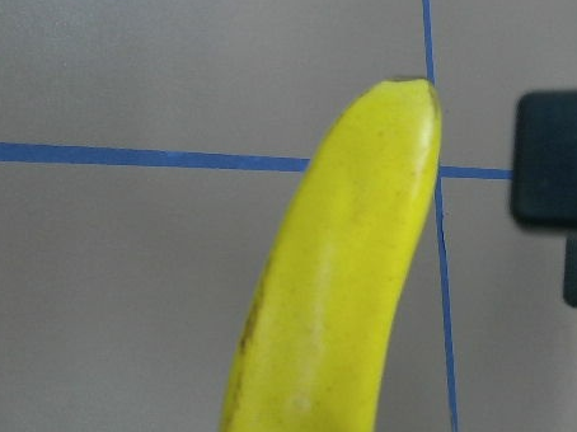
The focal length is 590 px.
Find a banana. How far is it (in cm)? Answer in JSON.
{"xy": [304, 384], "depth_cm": 13.3}
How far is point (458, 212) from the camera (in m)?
0.54
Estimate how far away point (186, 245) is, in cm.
37.4
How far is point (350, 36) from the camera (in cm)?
48.5
